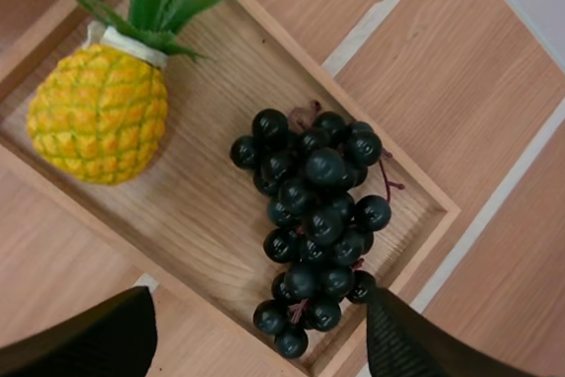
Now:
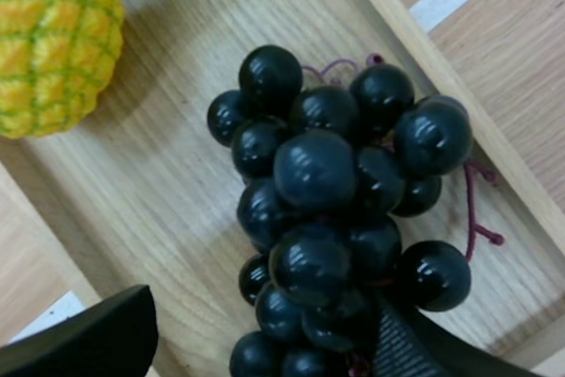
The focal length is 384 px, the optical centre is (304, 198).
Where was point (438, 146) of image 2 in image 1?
[370, 152]
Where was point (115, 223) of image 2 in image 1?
[164, 231]
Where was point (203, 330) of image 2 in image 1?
[239, 283]
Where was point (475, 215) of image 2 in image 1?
[378, 176]
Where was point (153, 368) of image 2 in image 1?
[220, 313]
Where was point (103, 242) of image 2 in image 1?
[157, 246]
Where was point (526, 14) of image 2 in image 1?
[381, 64]
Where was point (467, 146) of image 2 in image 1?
[379, 145]
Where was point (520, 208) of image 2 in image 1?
[399, 168]
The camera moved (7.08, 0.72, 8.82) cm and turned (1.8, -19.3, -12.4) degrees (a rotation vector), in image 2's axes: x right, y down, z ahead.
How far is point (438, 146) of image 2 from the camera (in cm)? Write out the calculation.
In image 1: (370, 152)
Lens distortion: small
With the camera's turn undone = (370, 152) rotated by (-1.8, 19.3, 12.4) degrees = (524, 191)
Shift in x = 524 - 438 = 86 px
Pixels from centre = 524 - 304 = 220 px
Depth = (focal length * move right - pixels from centre * move ahead) / shift = (384 * 7.08 - 220 * 8.82) / 86 = (2718.72 - 1940.4) / 86 = 778.32 / 86 = 9.1 cm
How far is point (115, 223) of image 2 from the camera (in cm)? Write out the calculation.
In image 1: (164, 231)
Lens distortion: small
With the camera's turn undone = (164, 231) rotated by (-1.8, 19.3, 12.4) degrees = (293, 225)
Shift in x = 293 - 115 = 178 px
Pixels from centre = 293 - 304 = -11 px
Depth = (focal length * move right - pixels from centre * move ahead) / shift = (384 * 7.08 - (-11) * 8.82) / 178 = (2718.72 - (-97.02)) / 178 = 2815.74 / 178 = 15.8 cm
